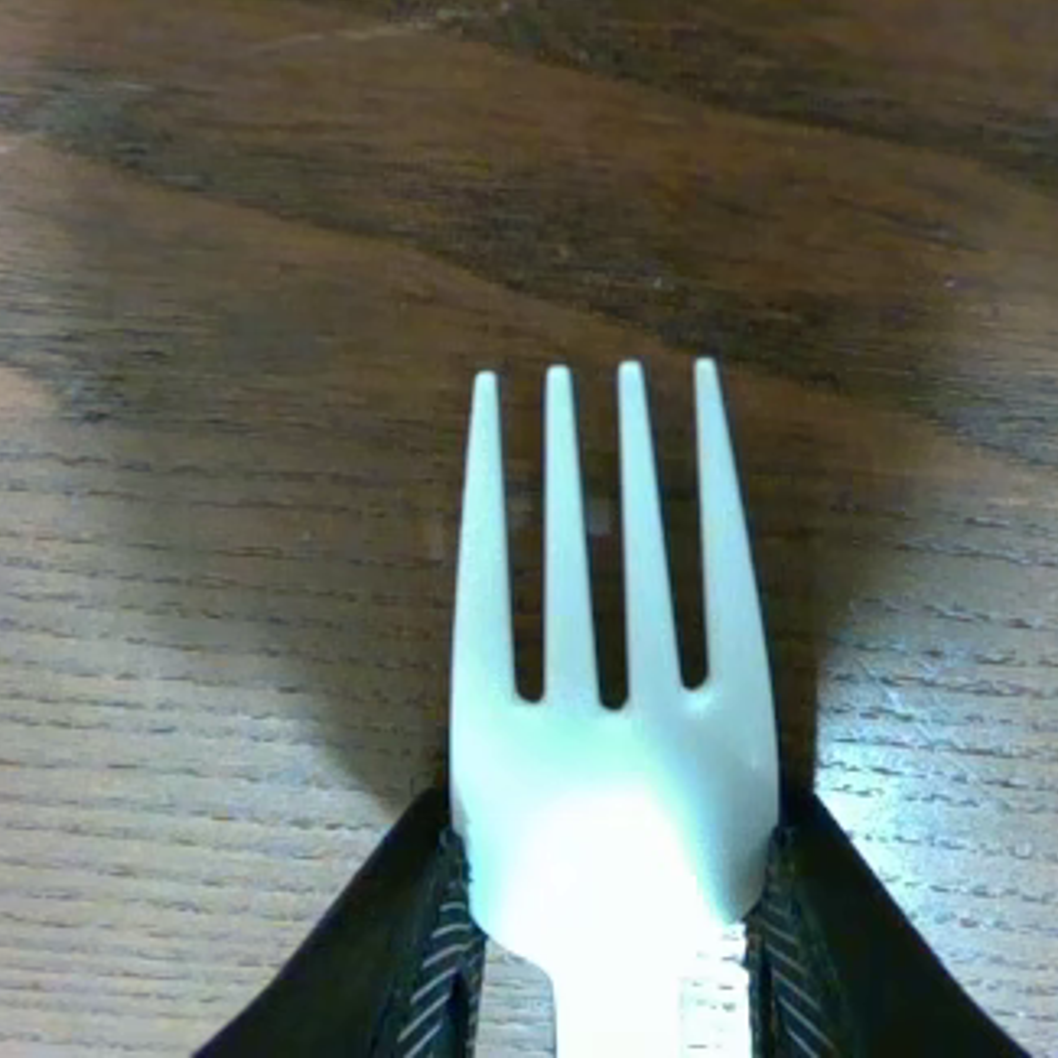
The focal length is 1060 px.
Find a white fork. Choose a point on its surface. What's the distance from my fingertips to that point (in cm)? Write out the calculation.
Where the fingertips would meet: at (592, 847), depth ≈ 9.5 cm
White fork: at (616, 802), depth ≈ 7.9 cm
Ahead = object depth − fingertip depth = 7.9 − 9.5 = -1.6 cm
Right of the fingertips ≈ 0.2 cm
Down from the fingertips ≈ -0.9 cm
Total distance = √(ahead² + right² + down²) = √((-1.6)² + 0.2² + (-0.9)²) = 1.8 cm
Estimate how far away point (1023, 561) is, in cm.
8.4
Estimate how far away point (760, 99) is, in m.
0.069
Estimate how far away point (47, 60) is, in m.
0.068
